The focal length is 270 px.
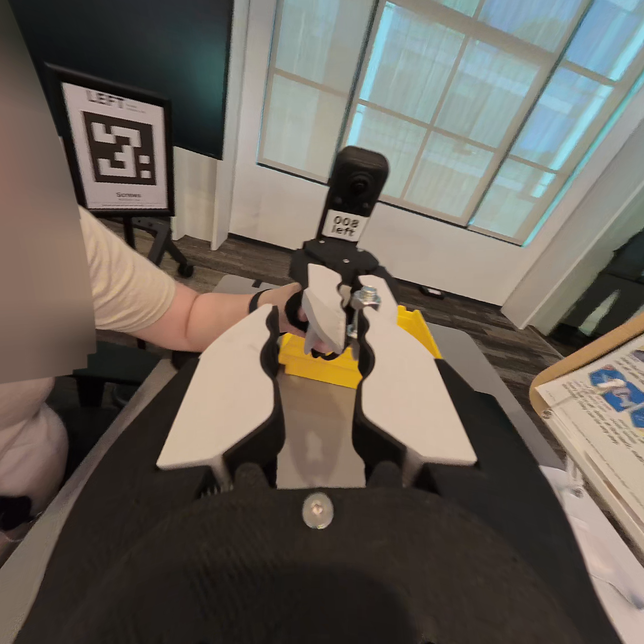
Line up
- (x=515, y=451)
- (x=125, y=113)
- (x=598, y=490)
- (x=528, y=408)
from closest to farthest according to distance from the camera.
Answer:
(x=515, y=451)
(x=598, y=490)
(x=125, y=113)
(x=528, y=408)

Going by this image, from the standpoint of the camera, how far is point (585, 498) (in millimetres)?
445

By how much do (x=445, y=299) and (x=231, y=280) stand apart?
295.8 cm

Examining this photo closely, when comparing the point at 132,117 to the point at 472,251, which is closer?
the point at 132,117

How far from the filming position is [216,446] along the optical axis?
0.07 m

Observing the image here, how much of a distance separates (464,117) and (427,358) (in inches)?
124.86

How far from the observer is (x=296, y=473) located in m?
0.37

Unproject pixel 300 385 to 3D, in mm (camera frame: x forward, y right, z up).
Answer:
(496, -39, -116)

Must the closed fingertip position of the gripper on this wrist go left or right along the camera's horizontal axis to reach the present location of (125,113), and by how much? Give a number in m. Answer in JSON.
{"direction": "left", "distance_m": 0.479}

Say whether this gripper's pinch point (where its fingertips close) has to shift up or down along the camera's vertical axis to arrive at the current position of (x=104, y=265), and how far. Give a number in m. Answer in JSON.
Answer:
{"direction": "up", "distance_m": 0.063}

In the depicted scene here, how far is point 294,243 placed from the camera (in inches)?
114.71

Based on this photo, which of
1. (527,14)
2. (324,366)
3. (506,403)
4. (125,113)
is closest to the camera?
(324,366)

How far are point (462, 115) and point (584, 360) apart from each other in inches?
112.55

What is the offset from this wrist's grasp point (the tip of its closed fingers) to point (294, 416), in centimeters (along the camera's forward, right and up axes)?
(29.2, -4.3, -15.9)

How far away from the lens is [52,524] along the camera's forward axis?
263 mm

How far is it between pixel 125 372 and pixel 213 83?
1.19 metres

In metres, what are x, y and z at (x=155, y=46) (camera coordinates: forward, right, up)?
(1.028, -0.635, 1.047)

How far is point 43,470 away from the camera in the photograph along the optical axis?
0.34 metres

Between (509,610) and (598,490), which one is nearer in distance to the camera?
(509,610)

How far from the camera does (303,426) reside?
427mm

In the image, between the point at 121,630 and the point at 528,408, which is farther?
the point at 528,408

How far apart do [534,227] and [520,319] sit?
3.244 ft

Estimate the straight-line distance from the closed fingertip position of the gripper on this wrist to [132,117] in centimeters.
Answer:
87.1

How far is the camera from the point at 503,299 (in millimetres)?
3268

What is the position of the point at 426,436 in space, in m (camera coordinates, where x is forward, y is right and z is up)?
(0.068, 0.026, -0.029)

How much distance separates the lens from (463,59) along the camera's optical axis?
7.158 feet

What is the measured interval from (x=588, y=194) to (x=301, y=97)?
2.86 metres
